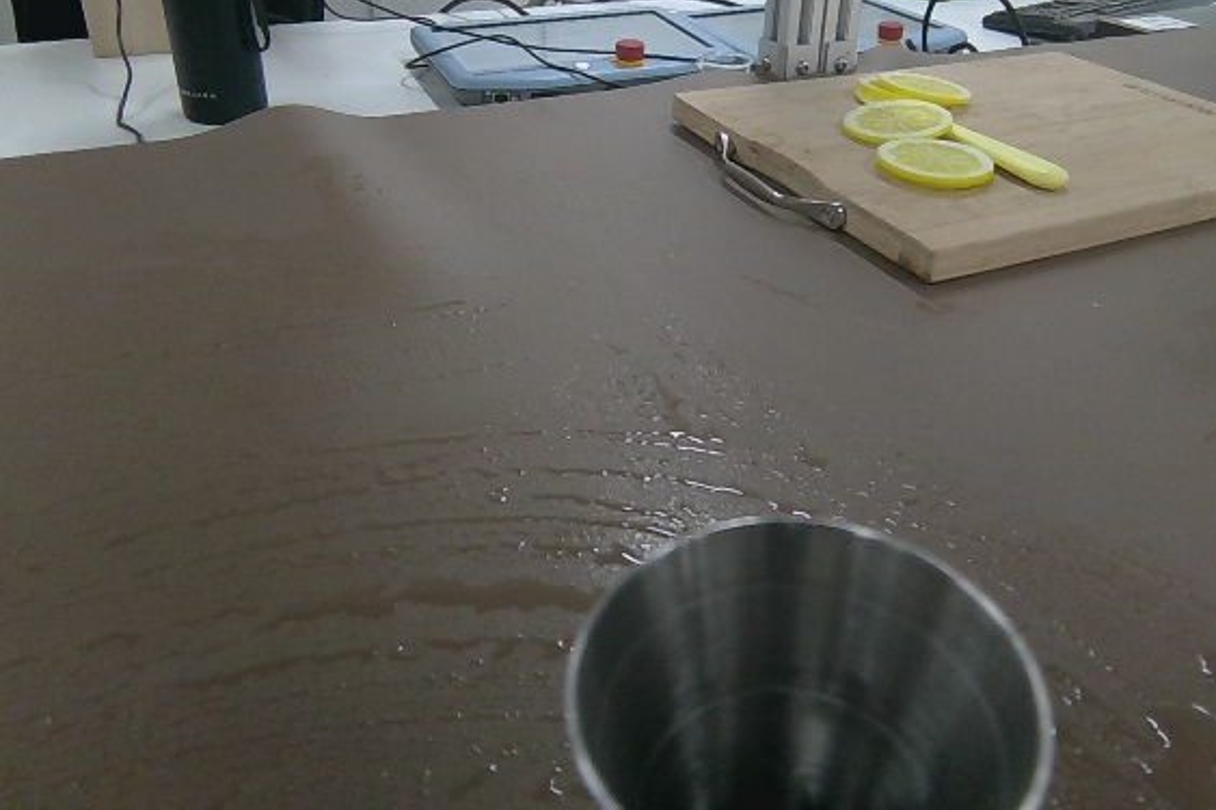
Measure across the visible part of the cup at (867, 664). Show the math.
Actual span ≈ 8.0 cm
Endpoints: (569, 664), (1035, 664)
Span in pixels = 1035 − 569 = 466 px
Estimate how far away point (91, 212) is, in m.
0.461
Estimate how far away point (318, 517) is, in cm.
28.9
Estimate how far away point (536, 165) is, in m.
0.540
